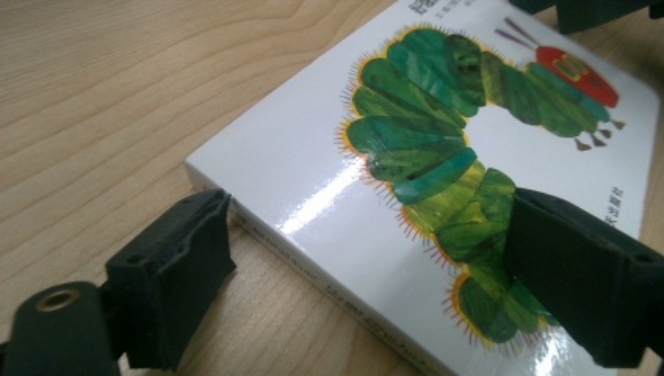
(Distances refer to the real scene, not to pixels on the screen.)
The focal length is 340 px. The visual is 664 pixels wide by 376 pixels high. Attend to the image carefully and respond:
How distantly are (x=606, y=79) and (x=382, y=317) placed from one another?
0.571 feet

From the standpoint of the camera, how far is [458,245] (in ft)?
0.301

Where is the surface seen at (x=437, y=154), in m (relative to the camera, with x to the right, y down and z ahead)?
(0.033, -0.011, 0.107)

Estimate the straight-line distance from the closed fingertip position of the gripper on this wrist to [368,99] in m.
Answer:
0.037

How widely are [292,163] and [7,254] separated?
0.080 metres

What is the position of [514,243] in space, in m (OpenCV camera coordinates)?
(0.046, 0.014, 0.086)

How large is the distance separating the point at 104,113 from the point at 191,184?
4.3cm

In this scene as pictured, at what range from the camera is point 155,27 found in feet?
0.465

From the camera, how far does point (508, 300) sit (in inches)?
3.42

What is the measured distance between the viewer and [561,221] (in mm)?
71

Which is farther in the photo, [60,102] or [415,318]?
[60,102]

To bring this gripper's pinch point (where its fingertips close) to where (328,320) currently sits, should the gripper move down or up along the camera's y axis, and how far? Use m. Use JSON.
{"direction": "down", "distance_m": 0.032}

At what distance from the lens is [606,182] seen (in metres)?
0.120

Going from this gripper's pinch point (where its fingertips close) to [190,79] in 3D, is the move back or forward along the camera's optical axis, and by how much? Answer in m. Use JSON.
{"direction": "forward", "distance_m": 0.019}

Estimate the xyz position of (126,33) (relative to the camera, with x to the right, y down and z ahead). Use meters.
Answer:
(-0.084, -0.063, 0.137)

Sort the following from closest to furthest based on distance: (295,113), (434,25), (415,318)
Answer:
1. (415,318)
2. (295,113)
3. (434,25)

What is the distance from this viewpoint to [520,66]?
0.509ft

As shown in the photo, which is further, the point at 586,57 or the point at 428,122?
the point at 586,57

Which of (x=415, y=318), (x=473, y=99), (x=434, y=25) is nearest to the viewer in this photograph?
(x=415, y=318)

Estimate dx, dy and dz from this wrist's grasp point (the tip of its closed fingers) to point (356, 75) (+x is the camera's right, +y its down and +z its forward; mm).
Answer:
(-1, -47, 8)

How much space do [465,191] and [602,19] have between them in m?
0.099

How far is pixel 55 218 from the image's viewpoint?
0.098 m

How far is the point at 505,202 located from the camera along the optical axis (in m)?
0.102

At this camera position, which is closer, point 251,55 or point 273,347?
point 273,347

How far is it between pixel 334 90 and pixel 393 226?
0.168ft

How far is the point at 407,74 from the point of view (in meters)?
0.129

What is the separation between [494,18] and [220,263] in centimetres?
17.5
